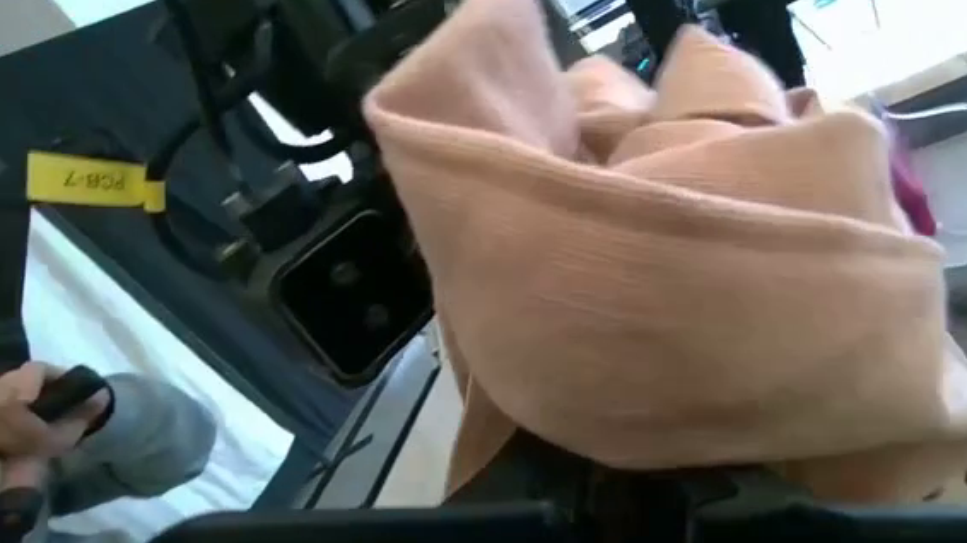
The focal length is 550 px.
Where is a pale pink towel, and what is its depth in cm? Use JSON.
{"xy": [689, 282], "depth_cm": 6.8}
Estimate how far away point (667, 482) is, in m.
0.067
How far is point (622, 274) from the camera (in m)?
0.068
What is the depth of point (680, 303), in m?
0.068
